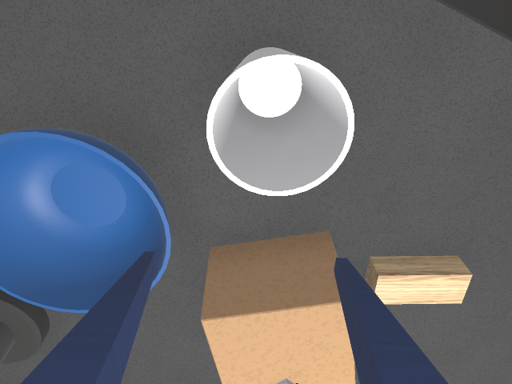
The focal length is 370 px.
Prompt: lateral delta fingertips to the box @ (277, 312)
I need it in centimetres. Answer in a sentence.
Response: Relative to the jaws, the side-to-side position of the box @ (277, 312) is 1.8 centimetres to the right.

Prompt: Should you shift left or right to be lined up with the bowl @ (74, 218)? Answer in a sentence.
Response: With the gripper as reference, the bowl @ (74, 218) sits to the left.

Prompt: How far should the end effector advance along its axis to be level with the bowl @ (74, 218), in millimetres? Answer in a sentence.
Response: To be level with the bowl @ (74, 218), the gripper must still advance 143 millimetres.

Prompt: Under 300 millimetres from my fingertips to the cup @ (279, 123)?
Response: Yes.

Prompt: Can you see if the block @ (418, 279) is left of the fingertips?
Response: No.

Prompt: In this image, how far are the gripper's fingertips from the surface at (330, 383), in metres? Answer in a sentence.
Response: From the end effector fingertips to the surface at (330, 383) it is 0.204 metres.

